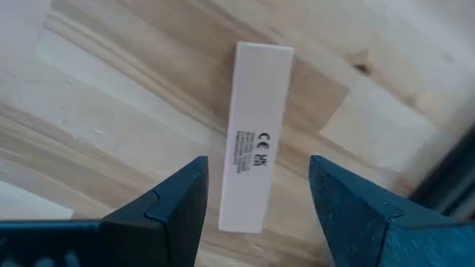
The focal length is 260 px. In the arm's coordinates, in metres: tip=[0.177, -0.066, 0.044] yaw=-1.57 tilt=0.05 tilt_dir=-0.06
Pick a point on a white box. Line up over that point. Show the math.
White box: at (254, 134)
Where the gripper would land: (254, 128)
Offset right in the picture ≈ 0.001 m
Offset up in the picture ≈ -0.004 m
Picture right, in the arm's axes = (cos(yaw), sin(yaw)) = (cos(-1.57), sin(-1.57)) = (0.001, -1.000)
Picture up, in the arm's axes = (-sin(yaw), cos(yaw)) = (1.000, 0.001)
Move = offset right × picture right + offset up × picture up = 0.001 × (0.001, -1.000) + (-0.004) × (1.000, 0.001) = (-0.004, -0.001) m
Goal = tip + move = (0.177, -0.066) + (-0.004, -0.001) = (0.173, -0.067) m
Length of the move = √((-0.004)² + (-0.001)²) = 0.004 m
Lined up before moving (within 0.02 m)? 0.004 < 0.02, so yes
